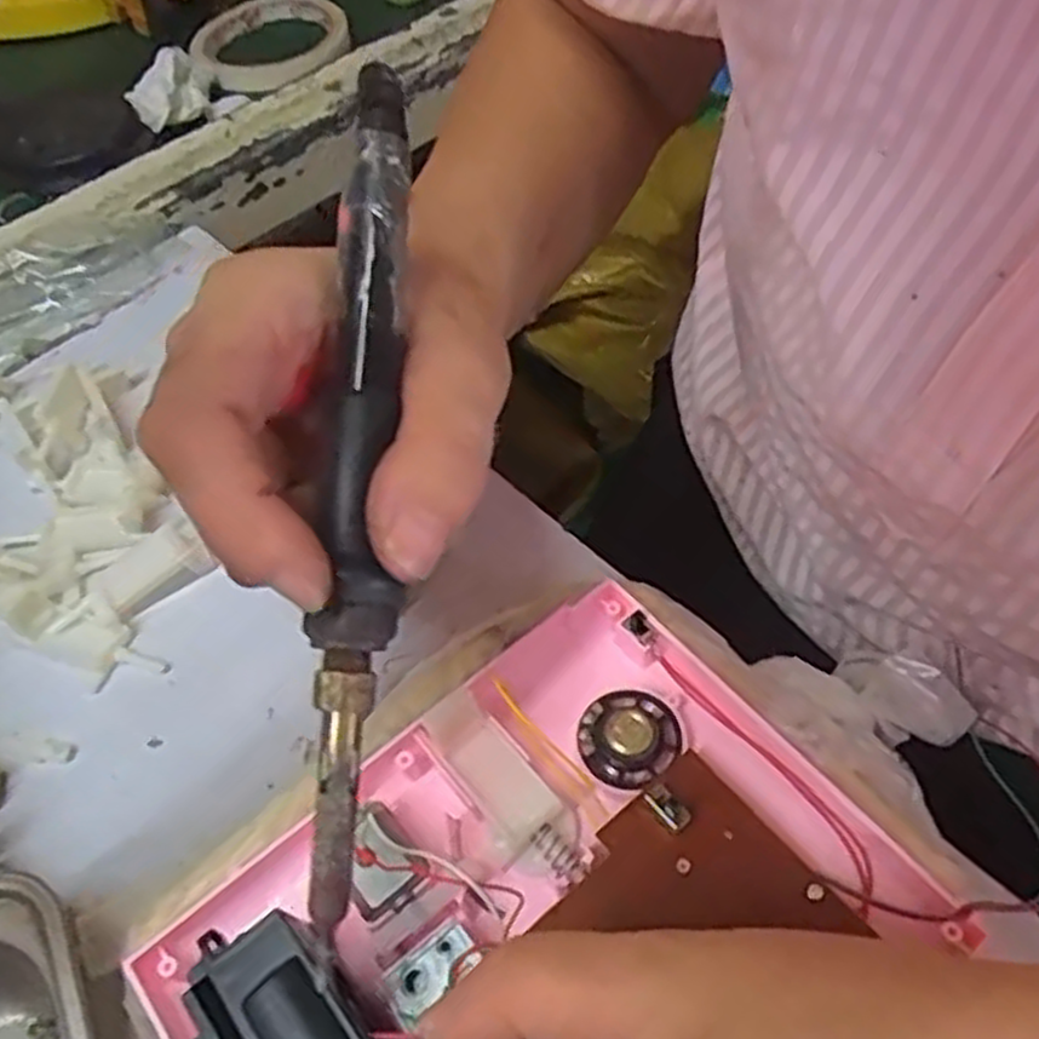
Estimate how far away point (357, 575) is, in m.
0.186
